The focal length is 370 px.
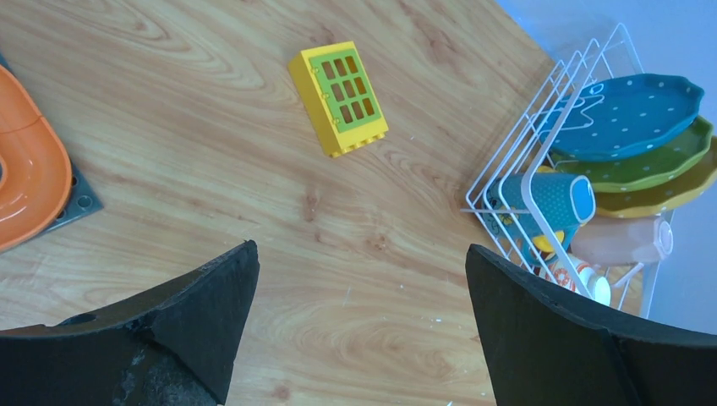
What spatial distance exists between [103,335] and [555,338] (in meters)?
0.089

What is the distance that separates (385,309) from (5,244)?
306 millimetres

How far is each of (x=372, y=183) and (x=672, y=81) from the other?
0.461m

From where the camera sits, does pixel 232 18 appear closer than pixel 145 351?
No

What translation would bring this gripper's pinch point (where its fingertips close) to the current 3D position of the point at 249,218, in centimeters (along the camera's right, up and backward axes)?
(-10.0, 0.7, -17.0)

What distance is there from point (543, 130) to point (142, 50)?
51.5 centimetres

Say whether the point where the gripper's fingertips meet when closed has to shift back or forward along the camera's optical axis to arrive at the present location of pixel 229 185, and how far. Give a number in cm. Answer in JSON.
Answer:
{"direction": "forward", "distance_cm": 16.3}

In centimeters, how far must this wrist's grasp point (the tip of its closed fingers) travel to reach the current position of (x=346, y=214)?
22.7

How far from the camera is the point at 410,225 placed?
0.422 metres

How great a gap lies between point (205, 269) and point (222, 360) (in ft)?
0.095

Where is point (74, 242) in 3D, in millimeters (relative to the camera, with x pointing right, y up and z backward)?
(-201, -25, -250)

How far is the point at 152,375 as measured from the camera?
0.242 feet

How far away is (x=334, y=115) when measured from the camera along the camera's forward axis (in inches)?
13.42

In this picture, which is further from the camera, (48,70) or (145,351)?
(48,70)

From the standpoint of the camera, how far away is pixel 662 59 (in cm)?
60.3

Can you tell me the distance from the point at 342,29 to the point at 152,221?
0.274m

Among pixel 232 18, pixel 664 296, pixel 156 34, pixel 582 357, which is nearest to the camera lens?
pixel 582 357

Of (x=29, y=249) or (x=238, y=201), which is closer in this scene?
(x=29, y=249)

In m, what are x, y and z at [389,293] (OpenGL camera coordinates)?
(0.026, -0.094, -0.395)

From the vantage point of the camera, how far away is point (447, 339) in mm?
436

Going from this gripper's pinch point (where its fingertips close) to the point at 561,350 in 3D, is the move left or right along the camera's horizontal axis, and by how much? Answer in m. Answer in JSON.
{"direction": "right", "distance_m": 0.044}

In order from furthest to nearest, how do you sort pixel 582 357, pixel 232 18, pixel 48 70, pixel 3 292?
pixel 232 18, pixel 48 70, pixel 3 292, pixel 582 357

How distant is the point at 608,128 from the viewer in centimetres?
50.2

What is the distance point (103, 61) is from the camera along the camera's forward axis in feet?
0.887

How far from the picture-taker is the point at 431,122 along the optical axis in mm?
460

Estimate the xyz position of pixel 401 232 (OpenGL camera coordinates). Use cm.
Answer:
(4.1, -2.9, -41.4)

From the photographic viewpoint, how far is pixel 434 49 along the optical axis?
47.6cm
